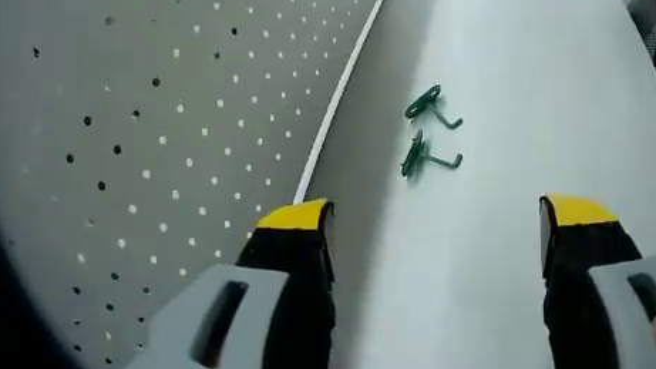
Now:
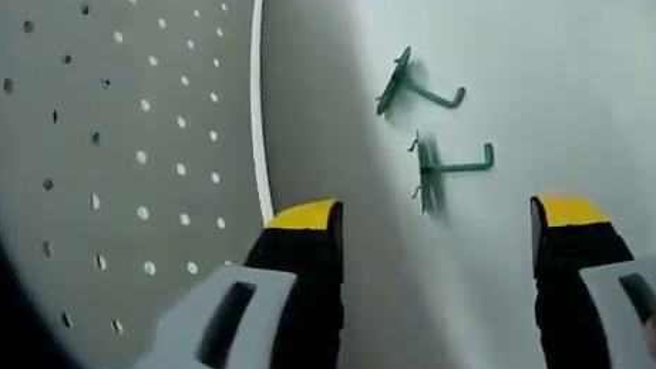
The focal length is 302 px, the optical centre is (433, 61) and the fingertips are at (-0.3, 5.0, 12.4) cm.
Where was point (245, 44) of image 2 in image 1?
[333, 76]
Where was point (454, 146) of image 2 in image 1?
[441, 148]
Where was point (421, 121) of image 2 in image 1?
[429, 129]
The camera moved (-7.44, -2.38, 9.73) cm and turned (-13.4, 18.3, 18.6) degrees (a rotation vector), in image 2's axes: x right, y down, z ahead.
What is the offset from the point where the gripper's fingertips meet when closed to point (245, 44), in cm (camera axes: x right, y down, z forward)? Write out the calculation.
Match in image 1: (333, 76)
Lens distortion: too large to triangulate
Depth ≈ 20.7 cm
Right of the camera ≈ -15.1 cm
Down from the camera ≈ -1.3 cm
From the fingertips = (right, down, depth) - fingertips = (-15.1, -1.3, 20.7) - (-0.3, 5.0, 12.4) = (-14.8, -6.3, 8.3) cm
If I closed now, would that point be between the fingertips? no
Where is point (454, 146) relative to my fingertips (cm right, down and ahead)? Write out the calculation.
Match in image 1: (441, 148)
Lens distortion: small
Corrected for the turn = (441, 148) rotated by (13.4, -18.3, -18.6) degrees = (361, 86)
Disparity in x = 361 - 454 = -93 px
Pixels from centre = 361 - 433 = -72 px
Depth = (focal length × move right - pixels from centre × move ahead) / disparity = (302 × (-7.44) - (-72) × 9.73) / (-93) = (-2246.88 - (-700.56)) / (-93) = -1546.32 / (-93) = 16.6 cm
Right of the camera = (x - centre x) × depth / focal length = (454 - 433) × 16.6 / 302 = 1.2 cm
Down from the camera = (y - centre y) × depth / focal length = (146 - 61) × 16.6 / 302 = 4.7 cm
From the fingertips = (right, down, depth) - fingertips = (1.2, 4.7, 16.6) - (-0.3, 5.0, 12.4) = (1.5, -0.3, 4.2) cm
If I closed now, would that point be between the fingertips? no
